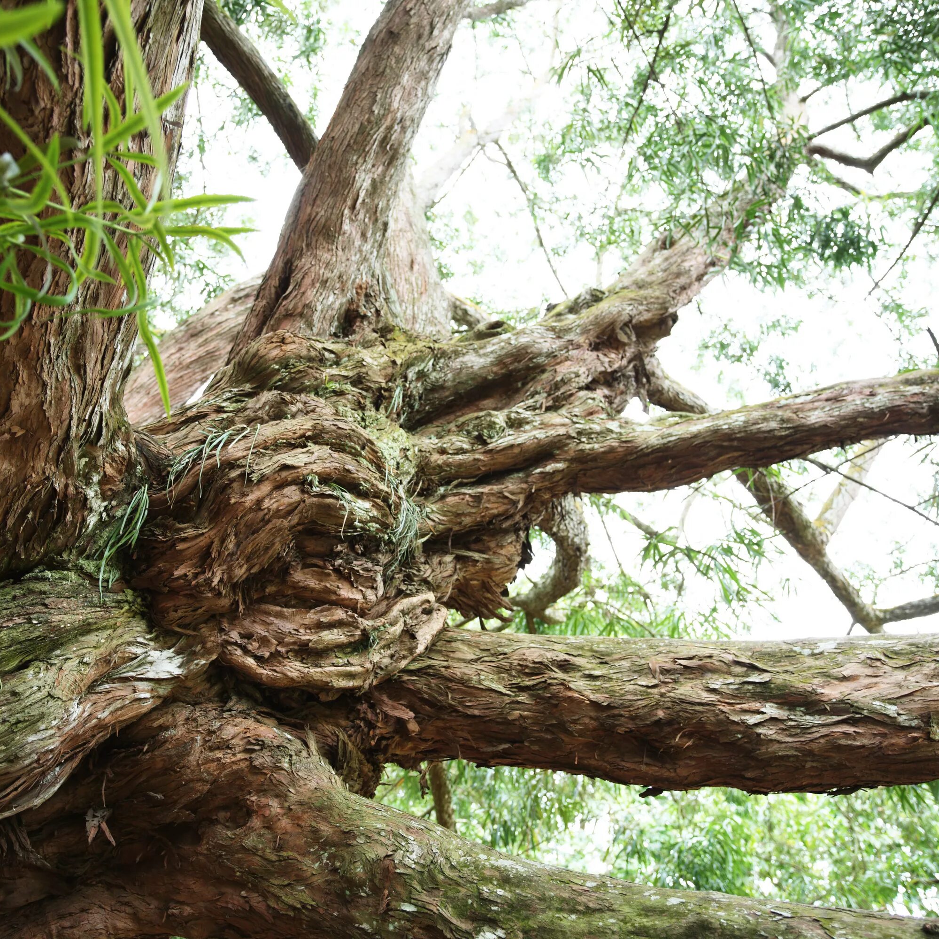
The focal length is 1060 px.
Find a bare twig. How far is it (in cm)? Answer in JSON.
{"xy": [924, 213], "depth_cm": 240.9}
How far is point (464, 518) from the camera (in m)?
1.778
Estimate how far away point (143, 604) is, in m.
1.468
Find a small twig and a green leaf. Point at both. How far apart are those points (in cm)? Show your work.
Small twig: pixel (885, 494), depth: about 207.3 cm
Green leaf: pixel (206, 202), depth: about 82.6 cm
Gap in the image plane: about 112.9 cm
Depth gap = 207.3 - 82.6 = 124.7 cm
Straight-line distance = sqrt(gap in the image plane^2 + depth gap^2) = sqrt(112.9^2 + 124.7^2) = 168.2 cm
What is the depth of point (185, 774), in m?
1.413
